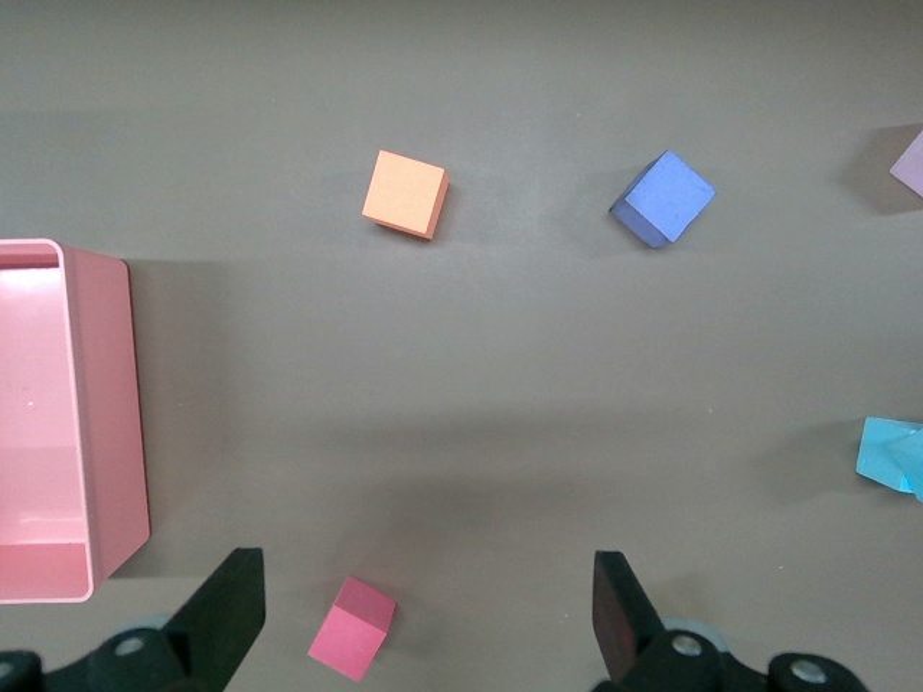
the pink block near (354, 630) lateral offset from the jaws (inches; use signs: + is right) ... -3.9
the pink block near (354, 630) forward distance from tips along the tool axis (inches) ... 13.9
gripper-frame up/down to the pink block near (354, 630) (inches; positive means down) ... +9.4
